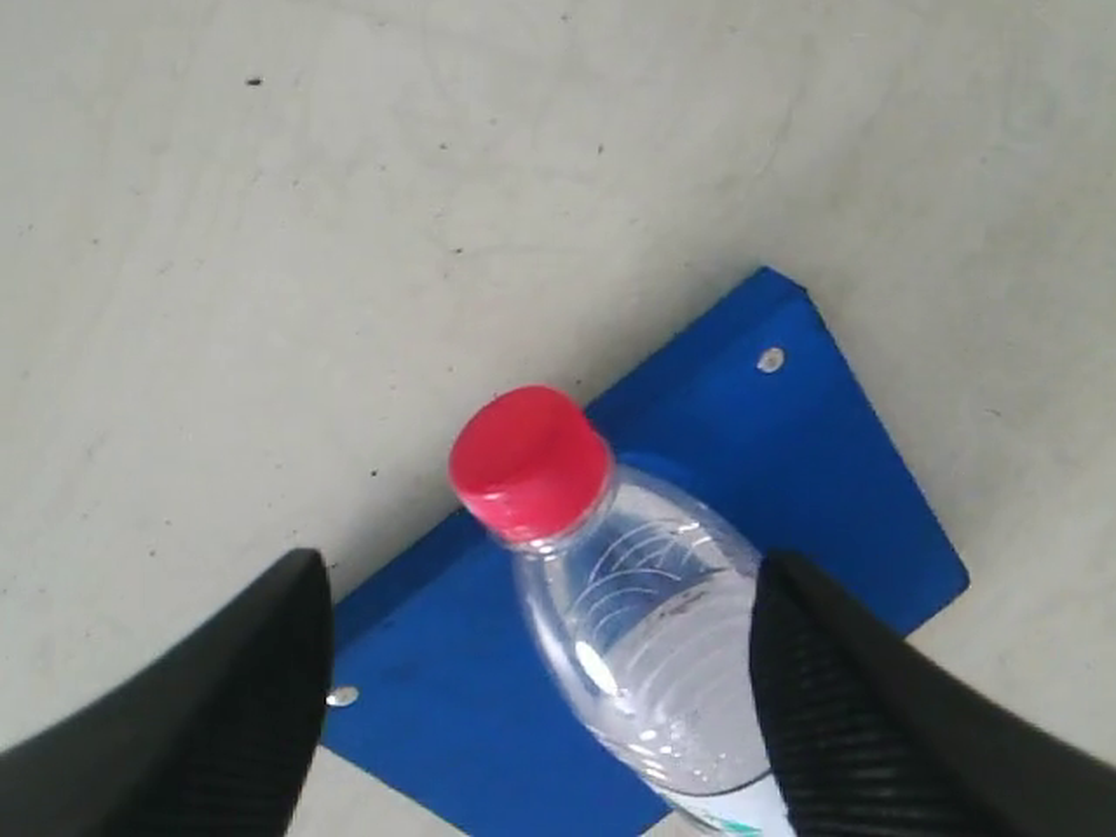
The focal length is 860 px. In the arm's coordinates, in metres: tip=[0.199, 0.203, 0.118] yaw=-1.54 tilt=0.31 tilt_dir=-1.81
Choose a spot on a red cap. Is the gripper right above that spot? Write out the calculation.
Red cap: pixel (527, 457)
Spot straight below the gripper: (411, 308)
Gap right in the image ≈ 0.013 m
Gap up in the image ≈ -0.009 m
Image right, in the arm's axes = (cos(yaw), sin(yaw)) = (cos(-1.54), sin(-1.54)) = (0.031, -1.000)
Image up, in the arm's axes = (-sin(yaw), cos(yaw)) = (1.000, 0.031)
Move = gap right · image right + gap up · image up = 0.013 · (0.031, -1.000) + (-0.009) · (1.000, 0.031) = (-0.009, -0.013) m
Target = tip + move = (0.199, 0.203) + (-0.009, -0.013) = (0.190, 0.190) m
Distance to move = √((-0.009)² + (-0.013)²) = 0.016 m
Lined up (within 0.02 m)? 0.016 < 0.02, so yes
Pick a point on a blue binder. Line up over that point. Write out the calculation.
Blue binder: pixel (785, 473)
Spot straight below the gripper: (411, 308)
Gap right in the image ≈ 0.105 m
Gap up in the image ≈ -0.052 m
Image right, in the arm's axes = (cos(yaw), sin(yaw)) = (cos(-1.54), sin(-1.54)) = (0.031, -1.000)
Image up, in the arm's axes = (-sin(yaw), cos(yaw)) = (1.000, 0.031)
Move = gap right · image right + gap up · image up = 0.105 · (0.031, -1.000) + (-0.052) · (1.000, 0.031) = (-0.049, -0.107) m
Target = tip + move = (0.199, 0.203) + (-0.049, -0.107) = (0.150, 0.096) m
Distance to move = √((-0.049)² + (-0.107)²) = 0.118 m
Lined up already (within 0.02 m)? 0.118 ≥ 0.02, so no
